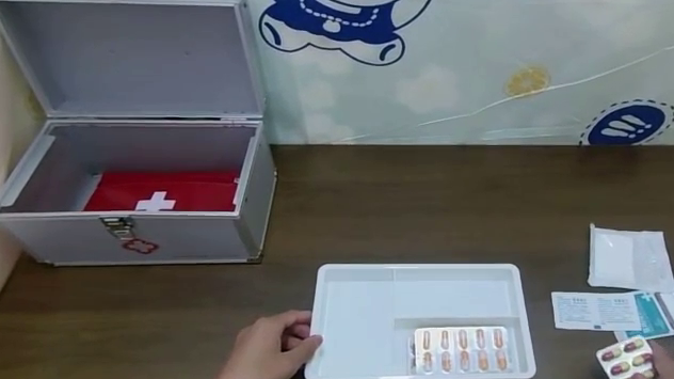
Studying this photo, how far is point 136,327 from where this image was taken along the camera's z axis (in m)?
0.611

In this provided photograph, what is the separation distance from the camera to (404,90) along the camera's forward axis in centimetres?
66.6

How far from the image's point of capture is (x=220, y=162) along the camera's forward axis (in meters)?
0.760

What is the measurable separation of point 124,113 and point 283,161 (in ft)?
0.725

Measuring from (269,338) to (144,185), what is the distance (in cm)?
34.1

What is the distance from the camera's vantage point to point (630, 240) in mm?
612

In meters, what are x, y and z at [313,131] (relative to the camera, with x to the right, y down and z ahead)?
(-0.033, -0.097, 0.763)

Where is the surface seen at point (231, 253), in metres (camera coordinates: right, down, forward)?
(-0.120, 0.083, 0.635)

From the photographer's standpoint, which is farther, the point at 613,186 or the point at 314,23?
the point at 613,186

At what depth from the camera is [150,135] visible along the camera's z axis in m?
0.727

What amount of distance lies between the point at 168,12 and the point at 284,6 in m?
0.130

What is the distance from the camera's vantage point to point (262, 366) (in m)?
0.479

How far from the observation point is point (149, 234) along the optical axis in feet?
2.024

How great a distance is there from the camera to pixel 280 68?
2.203ft

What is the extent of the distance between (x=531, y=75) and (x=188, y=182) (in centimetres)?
49.5

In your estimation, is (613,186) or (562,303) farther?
(613,186)

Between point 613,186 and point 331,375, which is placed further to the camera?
point 613,186

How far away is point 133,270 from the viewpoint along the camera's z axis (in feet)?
2.227

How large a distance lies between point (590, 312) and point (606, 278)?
5.6cm

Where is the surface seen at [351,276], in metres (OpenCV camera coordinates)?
(0.018, 0.110, 0.590)

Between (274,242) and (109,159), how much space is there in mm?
270
